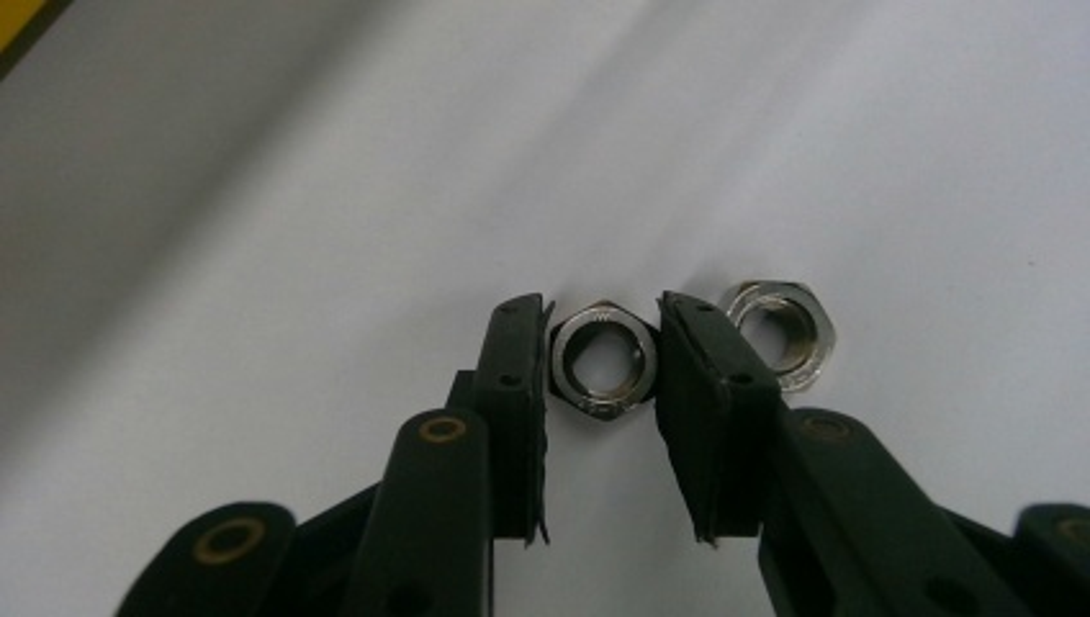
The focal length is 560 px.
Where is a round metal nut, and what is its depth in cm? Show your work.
Pixel: (782, 299)
Endpoints: (752, 281), (818, 369)
Apparent size = sqrt((818 - 752)**2 + (369 - 281)**2) = 110 px
Real size ~ 2.1 cm
Depth = focal length * real size / apparent size = 560 * 2.1 / 110 = 10.7 cm
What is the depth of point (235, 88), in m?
0.122
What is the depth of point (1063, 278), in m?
0.115
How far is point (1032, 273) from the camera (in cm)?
11.5
